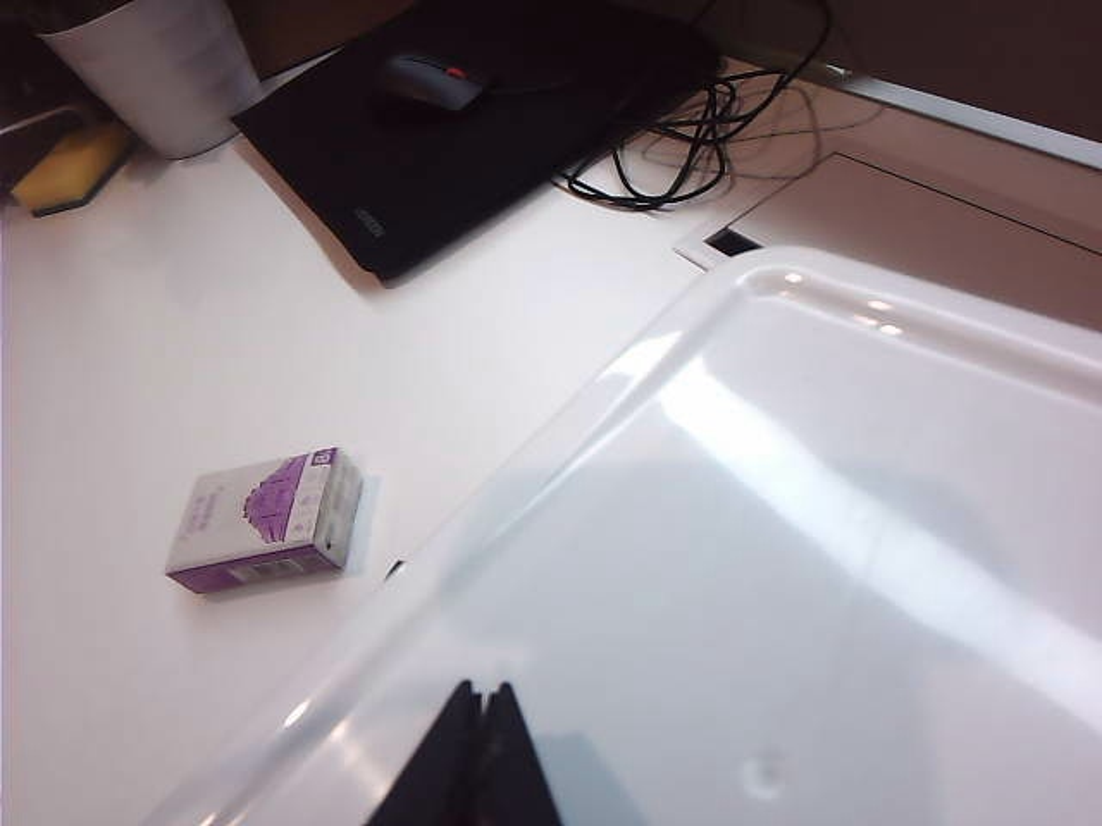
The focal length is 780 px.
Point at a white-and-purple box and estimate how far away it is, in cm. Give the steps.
Location: (269, 520)
Opposite edges: (177, 537), (356, 504)
Apparent size = √((356 - 177)² + (537 - 504)²) = 182 px
True size ≈ 7.9 cm
Depth = focal length × true size / apparent size = 780 × 7.9 / 182 = 33.9 cm
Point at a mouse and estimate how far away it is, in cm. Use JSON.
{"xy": [419, 78], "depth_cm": 56.5}
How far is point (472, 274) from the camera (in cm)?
47.0
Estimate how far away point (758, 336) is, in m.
0.357
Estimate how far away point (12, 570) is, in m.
0.418
